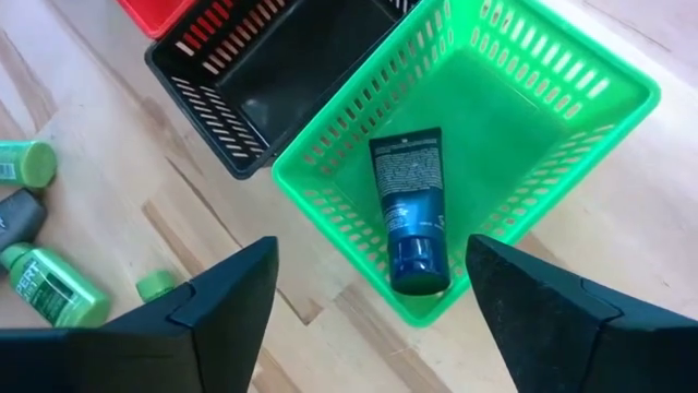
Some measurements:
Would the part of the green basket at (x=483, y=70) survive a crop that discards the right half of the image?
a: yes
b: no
b
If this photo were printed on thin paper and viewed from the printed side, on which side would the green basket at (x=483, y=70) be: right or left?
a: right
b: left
a
